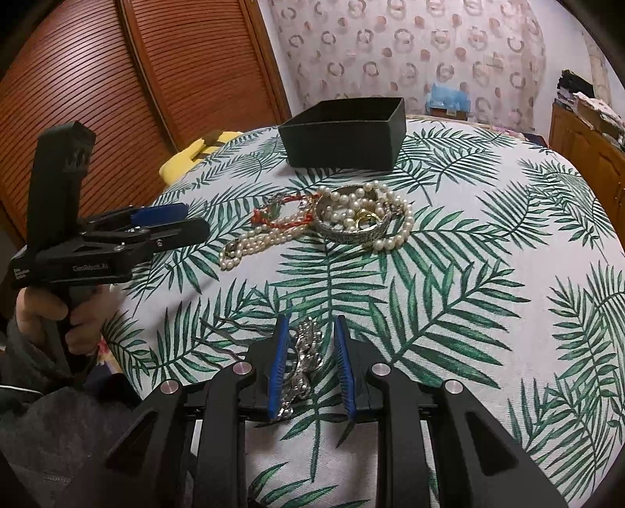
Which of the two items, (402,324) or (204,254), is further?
(204,254)

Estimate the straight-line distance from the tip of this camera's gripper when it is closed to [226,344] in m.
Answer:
0.059

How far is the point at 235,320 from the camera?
6.05 inches

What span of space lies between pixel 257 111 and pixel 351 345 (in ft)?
4.504

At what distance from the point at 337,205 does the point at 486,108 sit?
2123mm

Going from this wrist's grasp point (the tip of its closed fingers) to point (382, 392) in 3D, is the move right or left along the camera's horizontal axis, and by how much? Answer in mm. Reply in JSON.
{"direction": "right", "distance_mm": 22}

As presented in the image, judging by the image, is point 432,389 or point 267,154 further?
point 267,154

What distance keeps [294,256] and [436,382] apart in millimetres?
128

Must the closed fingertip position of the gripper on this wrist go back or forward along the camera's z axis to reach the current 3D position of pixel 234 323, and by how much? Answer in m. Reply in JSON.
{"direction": "forward", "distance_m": 0.023}

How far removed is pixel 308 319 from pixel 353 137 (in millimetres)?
182

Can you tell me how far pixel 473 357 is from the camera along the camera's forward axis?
100mm

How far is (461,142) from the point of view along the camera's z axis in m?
0.252

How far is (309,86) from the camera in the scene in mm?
1829

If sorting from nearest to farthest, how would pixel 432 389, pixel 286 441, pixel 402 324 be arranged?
pixel 432 389 < pixel 286 441 < pixel 402 324

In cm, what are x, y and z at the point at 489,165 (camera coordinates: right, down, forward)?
(20.9, -11.5, 20.7)

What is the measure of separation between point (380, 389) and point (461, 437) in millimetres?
33

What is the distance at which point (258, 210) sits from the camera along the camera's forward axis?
216 millimetres

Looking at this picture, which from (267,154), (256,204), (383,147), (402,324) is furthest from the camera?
(267,154)

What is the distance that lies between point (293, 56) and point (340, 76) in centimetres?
50.7

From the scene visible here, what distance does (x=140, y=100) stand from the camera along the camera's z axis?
581 mm

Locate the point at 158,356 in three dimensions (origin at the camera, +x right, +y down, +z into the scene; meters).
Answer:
(-0.115, 0.070, 0.145)

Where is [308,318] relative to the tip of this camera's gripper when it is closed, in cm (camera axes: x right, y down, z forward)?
(-0.3, -0.4, 1.3)

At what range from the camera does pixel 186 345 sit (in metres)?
0.147

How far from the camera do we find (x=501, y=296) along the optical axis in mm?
115

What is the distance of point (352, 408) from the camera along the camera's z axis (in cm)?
6.5

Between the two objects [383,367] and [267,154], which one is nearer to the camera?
[383,367]

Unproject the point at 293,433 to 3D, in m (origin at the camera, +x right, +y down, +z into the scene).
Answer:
(-0.009, 0.085, 0.099)
